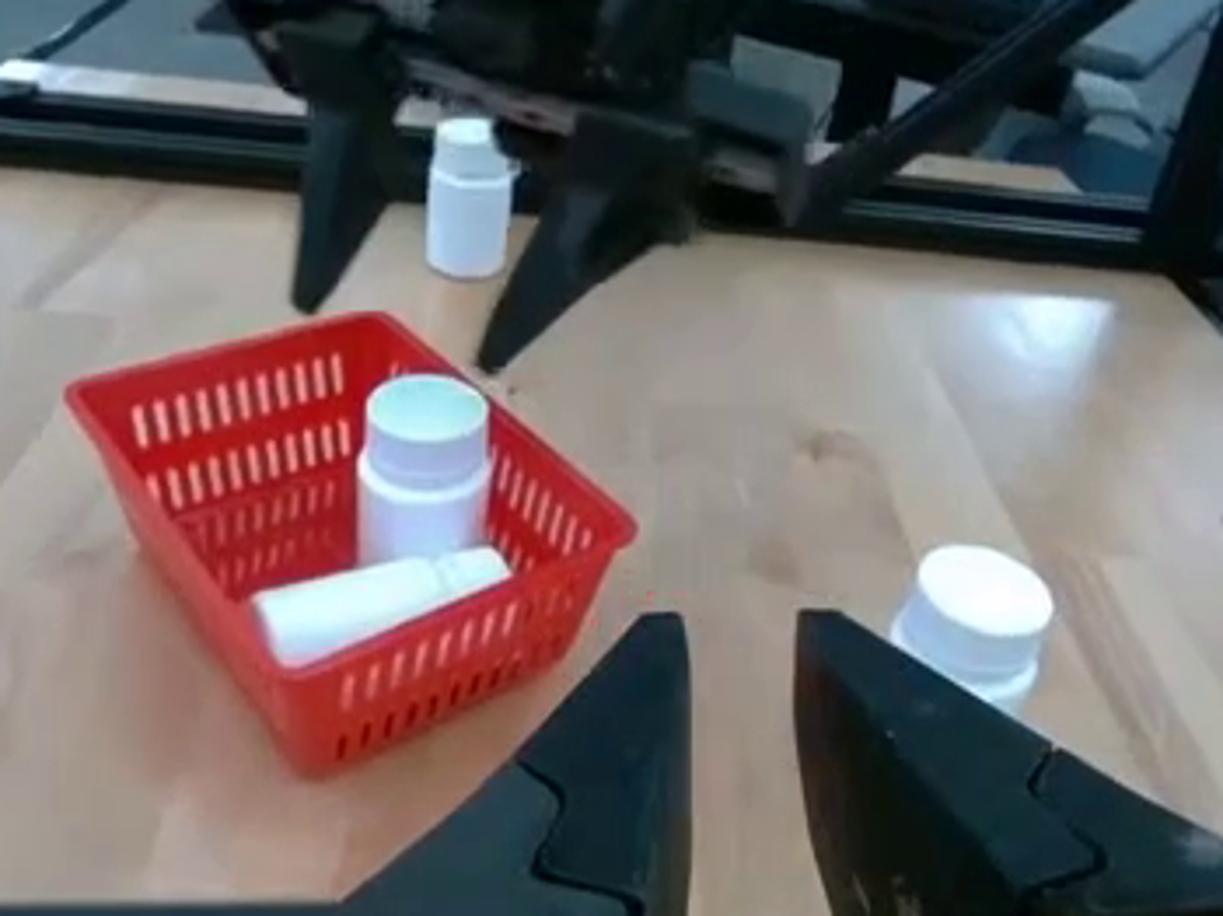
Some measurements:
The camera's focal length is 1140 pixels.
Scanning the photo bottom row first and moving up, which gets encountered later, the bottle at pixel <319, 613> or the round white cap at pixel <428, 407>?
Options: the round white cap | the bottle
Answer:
the round white cap
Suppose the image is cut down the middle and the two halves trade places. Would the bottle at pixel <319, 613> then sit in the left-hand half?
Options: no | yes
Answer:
no
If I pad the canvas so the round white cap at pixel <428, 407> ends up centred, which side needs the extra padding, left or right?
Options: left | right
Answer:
left
